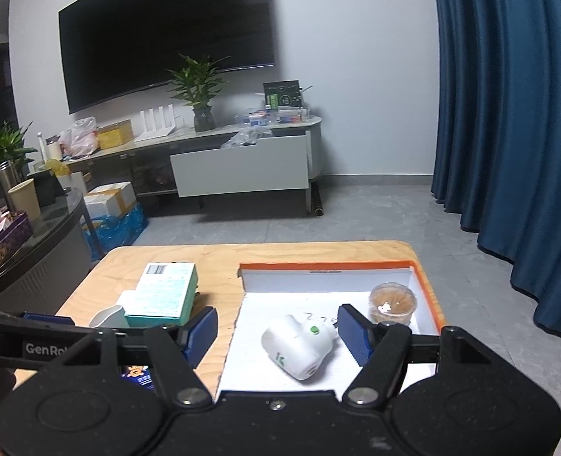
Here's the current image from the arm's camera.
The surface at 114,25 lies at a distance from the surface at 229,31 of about 74.5 cm.
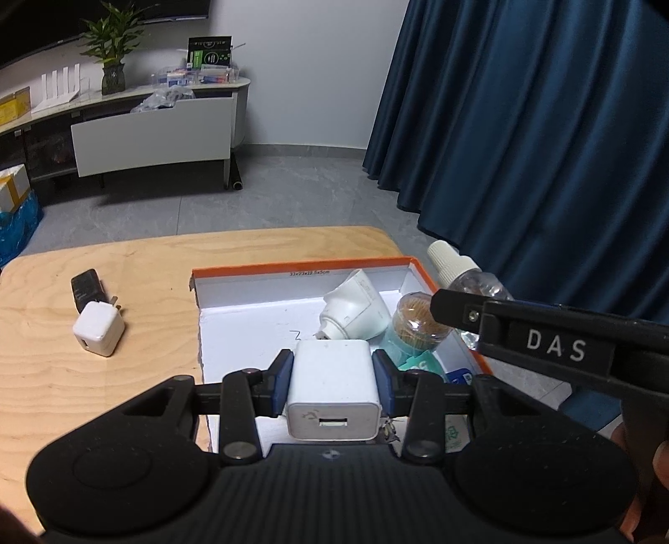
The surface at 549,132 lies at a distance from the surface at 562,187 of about 15.5 cm.
